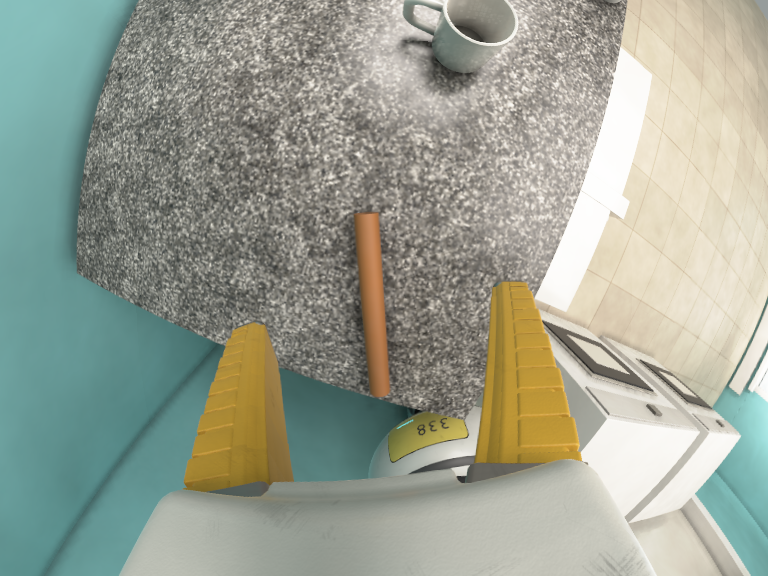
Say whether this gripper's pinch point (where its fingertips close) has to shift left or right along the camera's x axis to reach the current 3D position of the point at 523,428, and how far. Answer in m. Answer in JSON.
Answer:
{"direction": "right", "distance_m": 0.034}

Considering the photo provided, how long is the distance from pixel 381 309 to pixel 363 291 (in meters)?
0.029

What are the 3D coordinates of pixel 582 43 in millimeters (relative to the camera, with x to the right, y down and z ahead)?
(250, -308, 256)

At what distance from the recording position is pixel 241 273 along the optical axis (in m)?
0.351

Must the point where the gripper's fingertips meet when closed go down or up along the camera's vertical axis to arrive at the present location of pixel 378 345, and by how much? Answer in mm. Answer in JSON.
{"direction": "down", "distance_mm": 45}

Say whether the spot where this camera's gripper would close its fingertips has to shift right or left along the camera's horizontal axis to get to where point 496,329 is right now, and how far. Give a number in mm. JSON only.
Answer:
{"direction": "right", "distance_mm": 45}

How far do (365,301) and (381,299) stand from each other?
17 millimetres

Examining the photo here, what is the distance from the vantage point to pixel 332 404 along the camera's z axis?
1233mm

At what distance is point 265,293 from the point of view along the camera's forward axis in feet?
1.178

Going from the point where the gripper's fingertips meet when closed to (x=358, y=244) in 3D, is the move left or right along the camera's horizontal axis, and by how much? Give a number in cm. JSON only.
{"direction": "left", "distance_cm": 2.4}

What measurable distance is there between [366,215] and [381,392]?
0.695 ft

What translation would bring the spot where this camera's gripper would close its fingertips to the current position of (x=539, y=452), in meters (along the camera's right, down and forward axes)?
(0.035, 0.015, -0.113)

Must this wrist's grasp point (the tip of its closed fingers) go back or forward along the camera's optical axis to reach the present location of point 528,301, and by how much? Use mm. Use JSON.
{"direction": "back", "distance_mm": 43}

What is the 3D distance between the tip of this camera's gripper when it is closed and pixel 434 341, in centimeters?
22.8

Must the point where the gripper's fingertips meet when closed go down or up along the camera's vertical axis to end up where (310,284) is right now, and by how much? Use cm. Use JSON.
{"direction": "up", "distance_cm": 2.4}

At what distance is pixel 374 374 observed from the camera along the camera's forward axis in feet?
1.201

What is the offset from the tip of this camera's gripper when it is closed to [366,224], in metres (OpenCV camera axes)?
(-0.015, -0.083, 0.142)

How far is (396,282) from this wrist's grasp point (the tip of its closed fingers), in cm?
19.1

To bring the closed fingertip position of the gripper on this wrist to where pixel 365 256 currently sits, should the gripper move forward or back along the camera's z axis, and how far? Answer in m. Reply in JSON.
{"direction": "forward", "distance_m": 0.153}

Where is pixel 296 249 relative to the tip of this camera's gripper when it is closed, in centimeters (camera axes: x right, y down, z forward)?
(-9.6, -6.3, 17.6)
